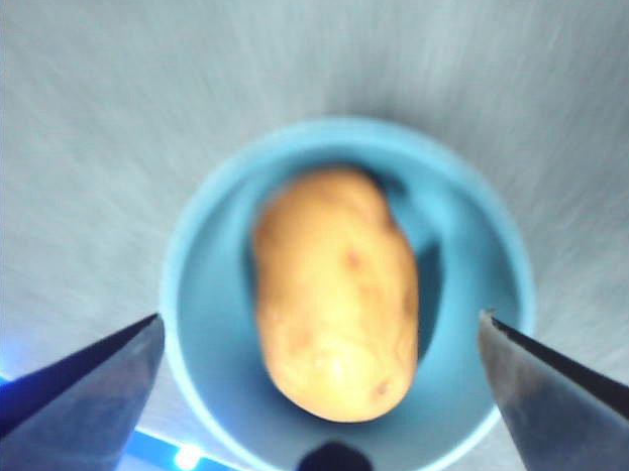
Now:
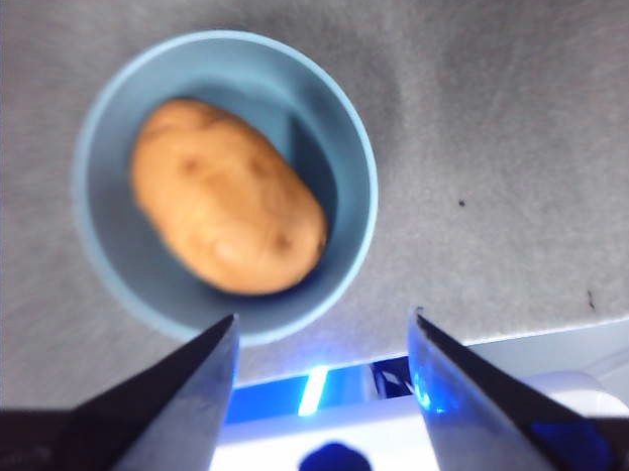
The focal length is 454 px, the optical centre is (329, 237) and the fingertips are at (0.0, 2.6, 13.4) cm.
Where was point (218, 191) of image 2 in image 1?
[367, 306]
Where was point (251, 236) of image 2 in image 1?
[367, 370]
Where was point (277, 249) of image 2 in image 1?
[377, 393]
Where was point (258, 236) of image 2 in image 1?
[373, 373]
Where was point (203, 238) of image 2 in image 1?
[317, 341]
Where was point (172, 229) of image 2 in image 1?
[286, 309]
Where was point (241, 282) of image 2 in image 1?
[313, 400]
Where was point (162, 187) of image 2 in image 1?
[310, 261]
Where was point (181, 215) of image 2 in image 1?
[312, 304]
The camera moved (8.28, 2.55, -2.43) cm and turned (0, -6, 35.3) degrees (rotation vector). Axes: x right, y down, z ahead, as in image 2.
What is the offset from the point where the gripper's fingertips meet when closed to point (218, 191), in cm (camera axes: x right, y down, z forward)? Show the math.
Same point in image 1: (367, 306)
Lens distortion: small
Without the rotation = (367, 306) rotated by (0, 6, -35.3) degrees = (446, 258)
Parallax in x = 446 − 218 = 228 px
Pixels from centre = 446 − 329 = 117 px
Depth = (focal length × move right − pixels from centre × move ahead) ÷ parallax = (454 × 8.28 − 117 × (-2.43)) ÷ 228 = (3759.12 − (-284.31)) ÷ 228 = 4043.43 ÷ 228 = 17.7 cm
Right of the camera = (x − centre x) × depth ÷ focal length = (218 − 329) × 17.7 ÷ 454 = -4.3 cm
Down from the camera = (y − centre y) × depth ÷ focal length = (191 − 237) × 17.7 ÷ 454 = -1.8 cm
Offset = (right, down, depth) − fingertips = (-4.3, -1.8, 17.7) − (0.0, 2.6, 13.4) = (-4.3, -4.4, 4.3) cm
Would the fingertips close on that exact spot? no
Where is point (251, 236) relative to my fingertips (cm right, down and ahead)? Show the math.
Same point in image 1: (367, 370)
Lens distortion: small
Without the rotation = (367, 370) rotated by (0, 6, -35.3) degrees = (485, 311)
Parallax in x = 485 − 251 = 234 px
Pixels from centre = 485 − 329 = 156 px
Depth = (focal length × move right − pixels from centre × move ahead) ÷ parallax = (454 × 8.28 − 156 × (-2.43)) ÷ 234 = (3759.12 − (-379.08)) ÷ 234 = 4138.2 ÷ 234 = 17.7 cm
Right of the camera = (x − centre x) × depth ÷ focal length = (251 − 329) × 17.7 ÷ 454 = -3.0 cm
Down from the camera = (y − centre y) × depth ÷ focal length = (236 − 237) × 17.7 ÷ 454 = 0.0 cm
Offset = (right, down, depth) − fingertips = (-3.0, 0.0, 17.7) − (0.0, 2.6, 13.4) = (-3.0, -2.6, 4.3) cm
Would the fingertips close on that exact spot? no
